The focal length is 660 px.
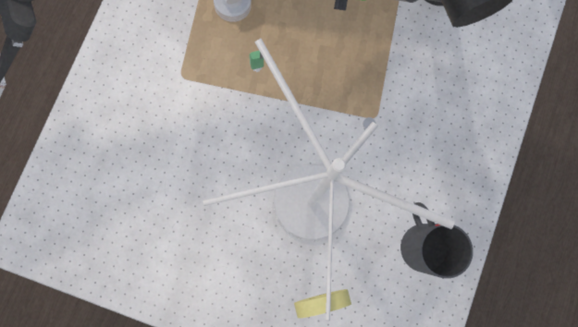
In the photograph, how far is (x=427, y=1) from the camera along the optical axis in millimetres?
1281

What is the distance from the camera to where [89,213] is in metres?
1.193

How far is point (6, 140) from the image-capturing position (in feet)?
6.360

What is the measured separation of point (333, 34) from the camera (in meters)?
1.268

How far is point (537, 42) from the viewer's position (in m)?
1.286

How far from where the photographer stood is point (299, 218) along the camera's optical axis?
3.919 ft

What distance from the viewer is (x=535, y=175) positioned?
199.2cm

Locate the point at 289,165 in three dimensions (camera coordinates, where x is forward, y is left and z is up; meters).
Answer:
(1.224, -0.002, -0.004)

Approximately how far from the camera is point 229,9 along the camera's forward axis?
4.037ft

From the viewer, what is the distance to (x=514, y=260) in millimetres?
1946

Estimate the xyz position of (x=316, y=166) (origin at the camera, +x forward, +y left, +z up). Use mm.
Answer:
(1211, -51, -6)
